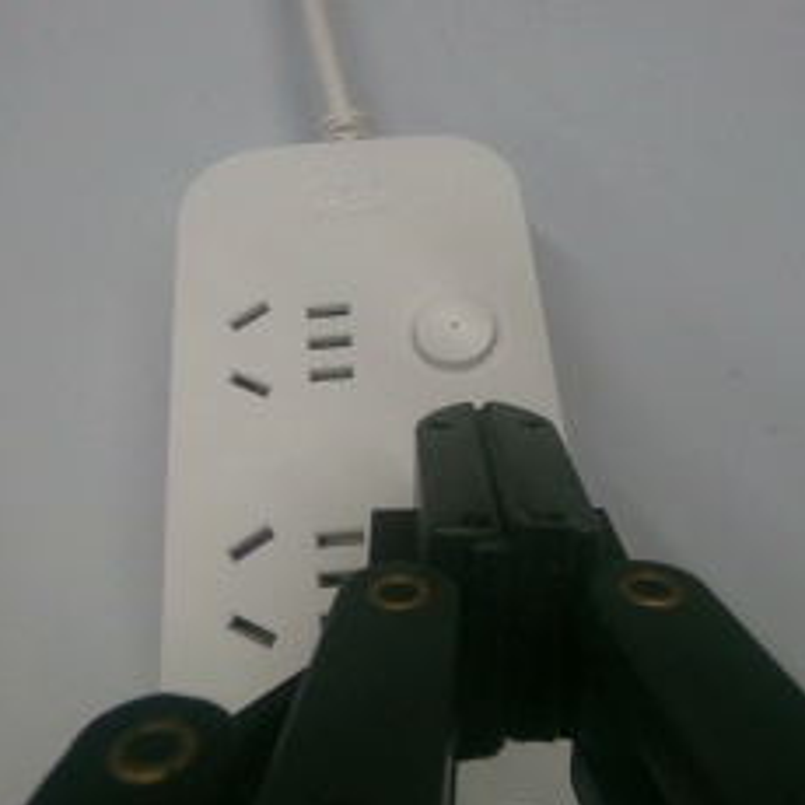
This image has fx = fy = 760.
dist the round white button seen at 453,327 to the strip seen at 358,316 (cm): 1.7
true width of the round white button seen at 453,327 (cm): 1.4
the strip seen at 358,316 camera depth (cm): 13.5
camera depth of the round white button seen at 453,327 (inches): 5.2
